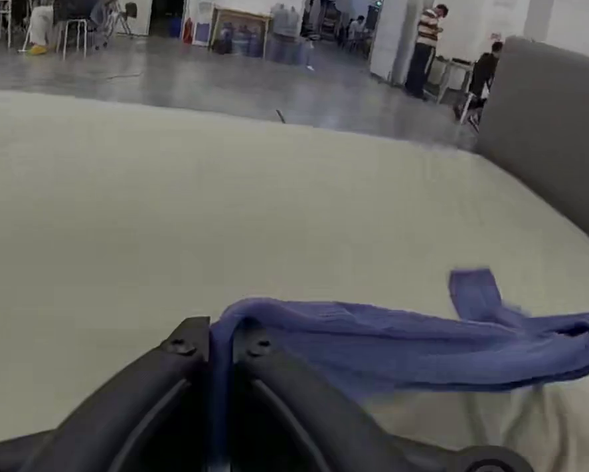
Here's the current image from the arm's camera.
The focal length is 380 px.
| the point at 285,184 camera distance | 0.815 m |
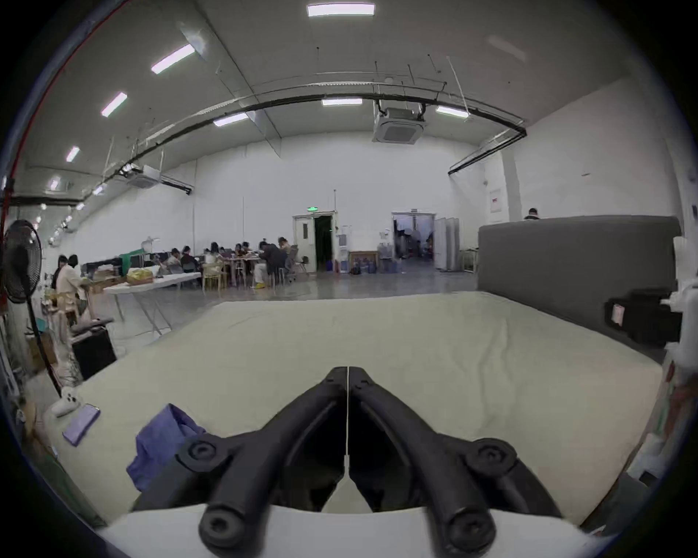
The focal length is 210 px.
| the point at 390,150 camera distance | 6.823 m |
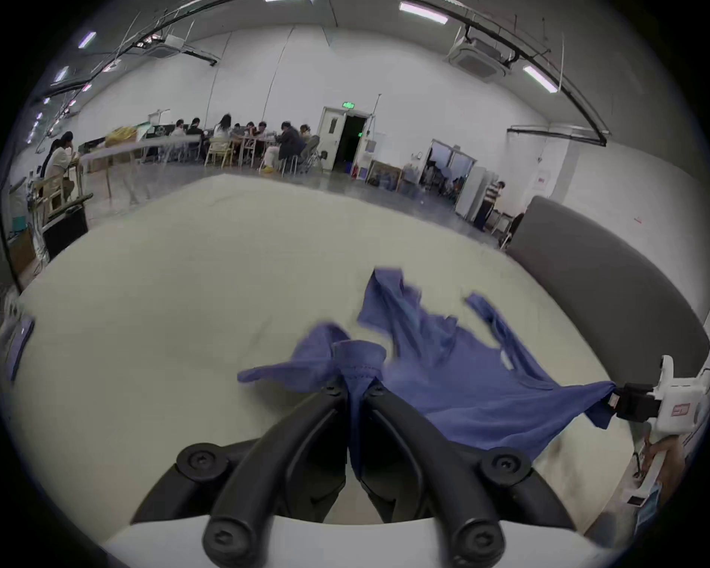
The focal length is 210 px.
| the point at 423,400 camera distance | 0.171 m |
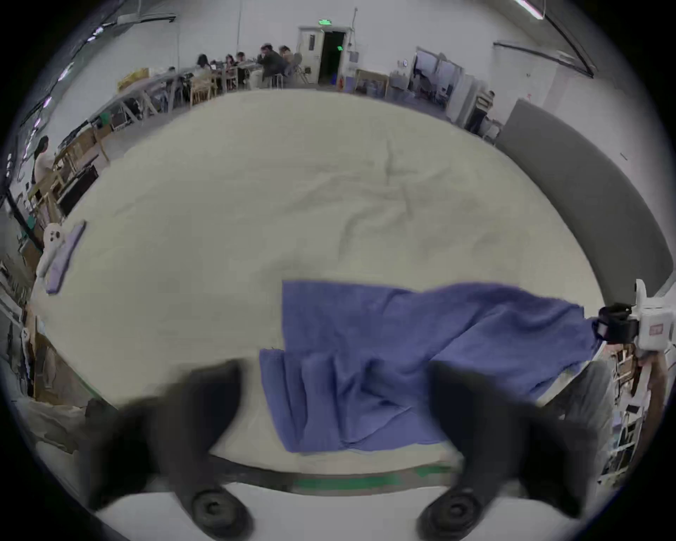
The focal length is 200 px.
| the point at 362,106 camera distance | 0.665 m |
